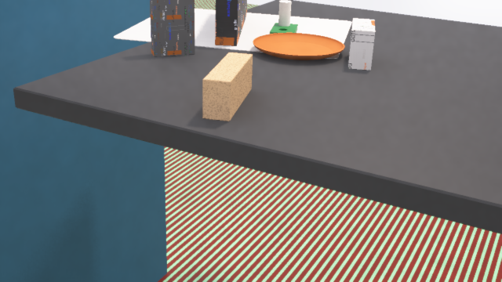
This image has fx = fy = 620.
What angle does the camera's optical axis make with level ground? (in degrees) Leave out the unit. 23
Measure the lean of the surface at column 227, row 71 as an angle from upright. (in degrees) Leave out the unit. 90
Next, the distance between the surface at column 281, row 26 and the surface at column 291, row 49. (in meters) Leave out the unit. 0.133
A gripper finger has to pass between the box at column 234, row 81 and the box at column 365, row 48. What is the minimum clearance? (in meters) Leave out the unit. 0.183
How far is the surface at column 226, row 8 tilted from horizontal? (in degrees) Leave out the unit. 90
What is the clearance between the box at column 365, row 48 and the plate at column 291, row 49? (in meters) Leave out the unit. 0.009
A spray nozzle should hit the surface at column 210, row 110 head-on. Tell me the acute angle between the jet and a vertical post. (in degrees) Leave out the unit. 90
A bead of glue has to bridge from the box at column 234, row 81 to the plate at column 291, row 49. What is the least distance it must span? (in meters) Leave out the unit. 0.138
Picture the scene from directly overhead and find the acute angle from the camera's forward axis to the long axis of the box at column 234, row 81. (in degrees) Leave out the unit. 11
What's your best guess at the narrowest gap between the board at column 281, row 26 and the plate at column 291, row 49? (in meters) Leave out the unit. 0.006
